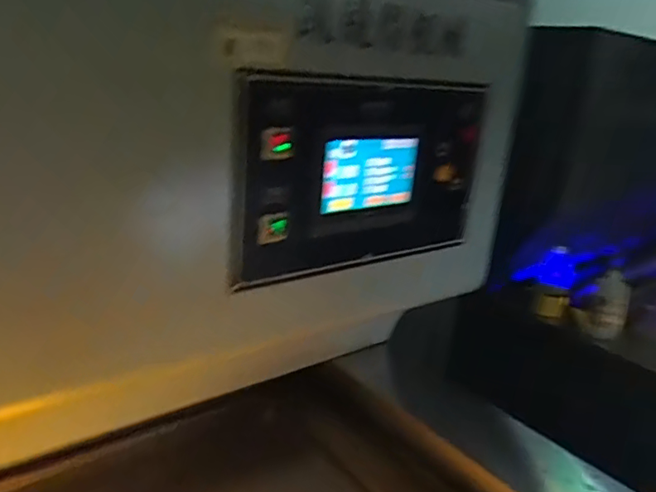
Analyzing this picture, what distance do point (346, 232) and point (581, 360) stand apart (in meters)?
0.88

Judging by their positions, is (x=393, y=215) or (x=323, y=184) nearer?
(x=323, y=184)

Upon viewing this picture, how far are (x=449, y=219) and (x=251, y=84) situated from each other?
16.23 inches

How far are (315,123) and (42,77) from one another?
312 millimetres

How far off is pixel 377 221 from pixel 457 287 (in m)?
0.28

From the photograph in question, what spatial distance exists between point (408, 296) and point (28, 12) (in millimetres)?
641

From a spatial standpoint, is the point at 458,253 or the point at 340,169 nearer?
the point at 340,169

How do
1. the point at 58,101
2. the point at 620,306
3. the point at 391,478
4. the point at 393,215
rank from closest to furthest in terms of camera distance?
the point at 58,101
the point at 393,215
the point at 391,478
the point at 620,306

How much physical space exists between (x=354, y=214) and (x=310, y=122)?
0.15 m

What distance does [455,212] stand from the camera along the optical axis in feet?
2.83

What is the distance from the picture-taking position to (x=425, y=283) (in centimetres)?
91.5

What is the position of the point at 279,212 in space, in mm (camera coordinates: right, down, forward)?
(-58, -40, 657)

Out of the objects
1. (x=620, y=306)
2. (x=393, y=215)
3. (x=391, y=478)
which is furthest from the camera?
(x=620, y=306)

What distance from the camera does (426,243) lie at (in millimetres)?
862

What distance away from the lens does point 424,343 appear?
4.676 ft

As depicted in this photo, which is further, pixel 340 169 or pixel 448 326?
pixel 448 326

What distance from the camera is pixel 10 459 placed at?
2.703 ft

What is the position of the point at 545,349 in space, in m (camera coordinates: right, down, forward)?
(0.540, 0.258, 1.373)

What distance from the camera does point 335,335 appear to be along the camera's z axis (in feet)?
3.20

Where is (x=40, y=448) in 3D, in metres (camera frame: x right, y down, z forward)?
(-0.435, 0.306, 0.836)

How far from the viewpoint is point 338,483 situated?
954 mm

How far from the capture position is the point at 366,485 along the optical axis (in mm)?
932

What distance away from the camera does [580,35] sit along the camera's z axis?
1.25 m
